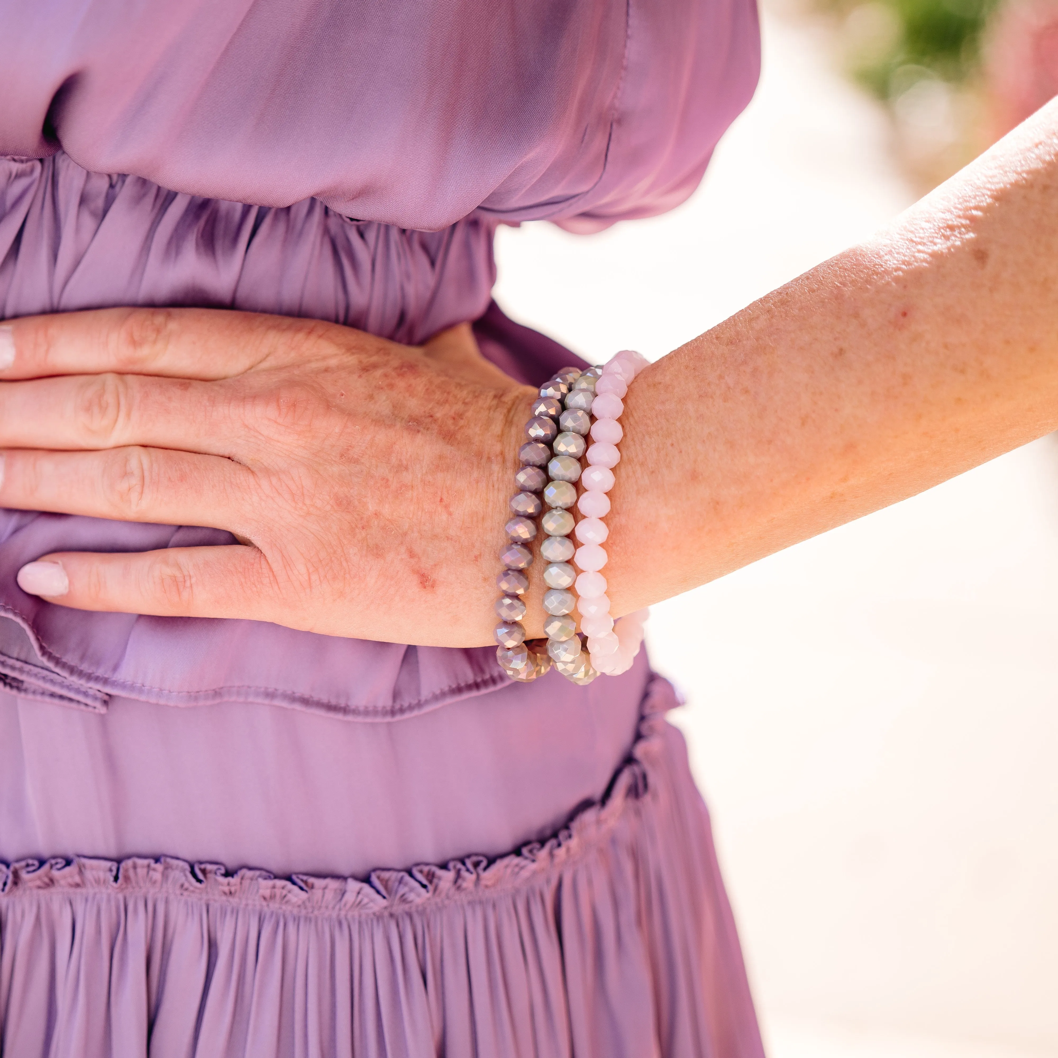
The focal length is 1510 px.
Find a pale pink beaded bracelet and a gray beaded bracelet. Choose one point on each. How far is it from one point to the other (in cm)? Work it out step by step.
Pale pink beaded bracelet: at (593, 527), depth ≈ 31.8 cm
Gray beaded bracelet: at (563, 529), depth ≈ 32.0 cm
Gap across the image ≈ 0.6 cm
Depth gap = 32.0 - 31.8 = 0.2 cm
Straight-line distance = √(gap across the image² + depth gap²) = √(0.6² + 0.2²) = 0.6 cm
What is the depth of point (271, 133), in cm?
31.9
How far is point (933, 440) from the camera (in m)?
0.299
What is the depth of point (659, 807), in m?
0.400
